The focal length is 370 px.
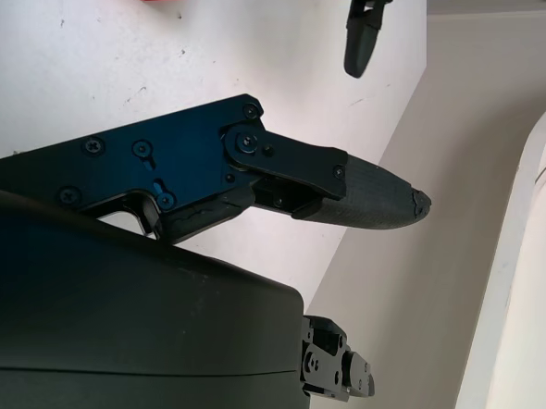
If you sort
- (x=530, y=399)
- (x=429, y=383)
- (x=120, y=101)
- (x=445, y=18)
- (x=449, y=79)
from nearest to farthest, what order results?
1. (x=120, y=101)
2. (x=530, y=399)
3. (x=429, y=383)
4. (x=449, y=79)
5. (x=445, y=18)

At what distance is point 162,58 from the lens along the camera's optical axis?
279 millimetres

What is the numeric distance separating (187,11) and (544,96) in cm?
130.8

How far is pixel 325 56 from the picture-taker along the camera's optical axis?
0.50 metres

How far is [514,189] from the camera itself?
2.439 feet

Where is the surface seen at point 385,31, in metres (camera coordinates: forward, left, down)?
(0.652, -0.203, -0.312)

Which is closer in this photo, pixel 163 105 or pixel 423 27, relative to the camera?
pixel 163 105

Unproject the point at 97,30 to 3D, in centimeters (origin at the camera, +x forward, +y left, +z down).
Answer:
(23.3, 11.4, -11.3)

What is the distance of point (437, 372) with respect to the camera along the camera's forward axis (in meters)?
0.81

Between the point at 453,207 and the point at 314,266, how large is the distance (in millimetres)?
548

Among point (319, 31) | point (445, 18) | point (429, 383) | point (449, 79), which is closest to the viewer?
point (319, 31)

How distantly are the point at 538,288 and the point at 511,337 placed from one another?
5.67 inches

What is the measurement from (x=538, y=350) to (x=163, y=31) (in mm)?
905

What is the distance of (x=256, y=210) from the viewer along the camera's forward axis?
18.47 inches

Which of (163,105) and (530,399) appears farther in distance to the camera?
(530,399)

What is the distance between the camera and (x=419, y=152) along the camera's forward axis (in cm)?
116.0

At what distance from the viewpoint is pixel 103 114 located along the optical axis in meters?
0.25

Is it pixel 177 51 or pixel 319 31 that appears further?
pixel 319 31

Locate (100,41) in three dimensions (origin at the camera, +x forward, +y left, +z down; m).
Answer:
(0.236, 0.114, -0.107)

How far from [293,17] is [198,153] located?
38.3 centimetres

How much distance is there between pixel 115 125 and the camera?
0.857 ft

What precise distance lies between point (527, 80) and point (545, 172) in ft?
1.40

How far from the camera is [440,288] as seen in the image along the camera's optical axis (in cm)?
90.8
